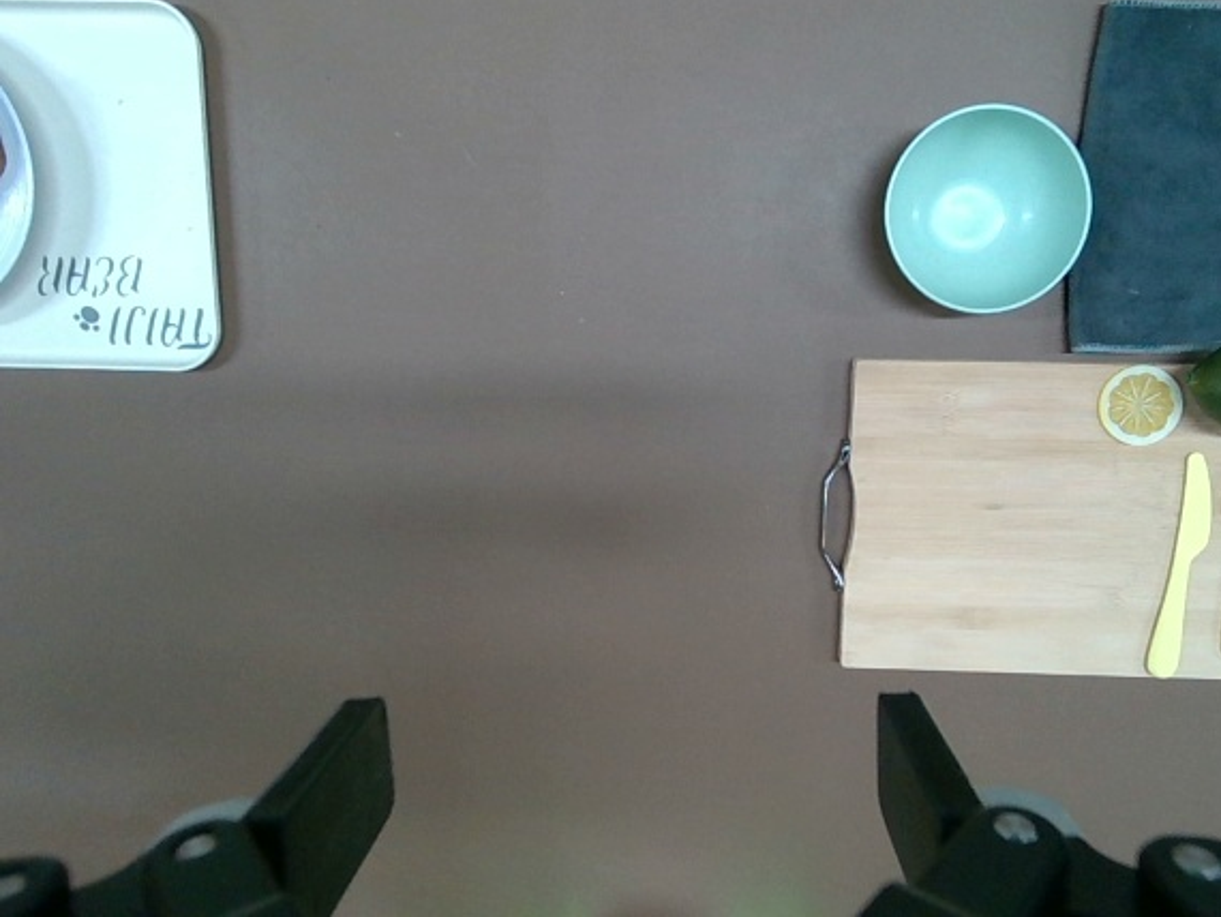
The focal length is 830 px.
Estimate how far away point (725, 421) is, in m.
0.617
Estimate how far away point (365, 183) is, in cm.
60.2
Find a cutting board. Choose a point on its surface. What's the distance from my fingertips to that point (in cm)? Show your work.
Where the fingertips would meet: at (635, 707), depth ≈ 16.4 cm
Cutting board: at (1012, 532), depth ≈ 61.4 cm
Forward = object depth - fingertip depth = 61.4 - 16.4 = 45.0 cm
Right of the fingertips ≈ 25.0 cm
Down from the fingertips ≈ 3.4 cm
Straight-line distance = sqrt(forward^2 + right^2 + down^2) = sqrt(45.0^2 + 25.0^2 + 3.4^2) = 51.6 cm
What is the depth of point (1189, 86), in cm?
56.6
